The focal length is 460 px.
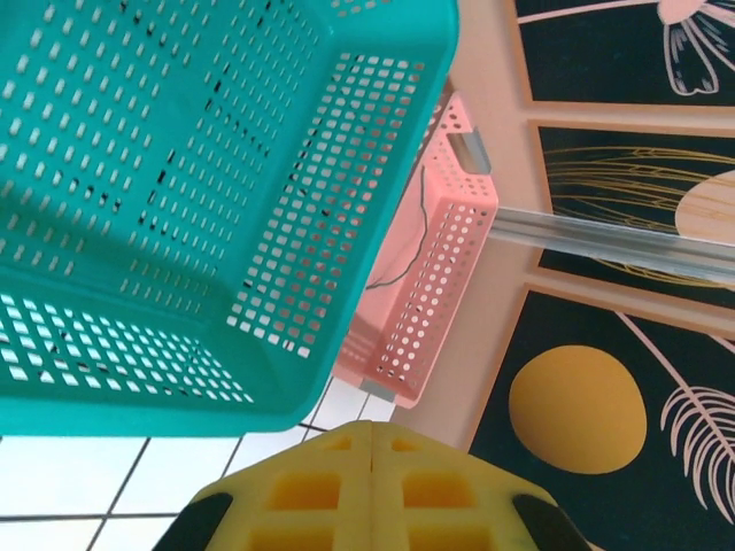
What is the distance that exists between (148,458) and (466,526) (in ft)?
1.179

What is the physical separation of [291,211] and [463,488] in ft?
1.043

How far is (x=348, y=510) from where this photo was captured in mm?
61

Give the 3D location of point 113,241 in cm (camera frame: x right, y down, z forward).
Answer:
(-15.9, -2.3, 28.5)

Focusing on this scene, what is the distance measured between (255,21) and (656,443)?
65.8 centimetres

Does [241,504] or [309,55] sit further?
[309,55]

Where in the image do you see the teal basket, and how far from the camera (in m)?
(287, 230), 0.365 m

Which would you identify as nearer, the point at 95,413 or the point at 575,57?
the point at 95,413

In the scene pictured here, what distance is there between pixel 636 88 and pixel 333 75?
30.4 centimetres

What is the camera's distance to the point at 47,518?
29.8 centimetres

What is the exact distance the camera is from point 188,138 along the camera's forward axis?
1.013 ft

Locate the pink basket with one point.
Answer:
[448, 264]

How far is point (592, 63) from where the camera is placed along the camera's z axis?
0.444m

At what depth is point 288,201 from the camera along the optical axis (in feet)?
1.209

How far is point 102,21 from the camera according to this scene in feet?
0.822

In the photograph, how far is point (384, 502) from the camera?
0.062 metres

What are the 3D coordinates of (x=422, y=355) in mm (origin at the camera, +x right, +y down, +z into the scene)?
(70, 95, 559)

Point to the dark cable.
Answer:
(425,233)

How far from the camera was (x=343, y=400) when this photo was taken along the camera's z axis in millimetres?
561

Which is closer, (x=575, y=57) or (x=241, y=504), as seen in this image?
(x=241, y=504)
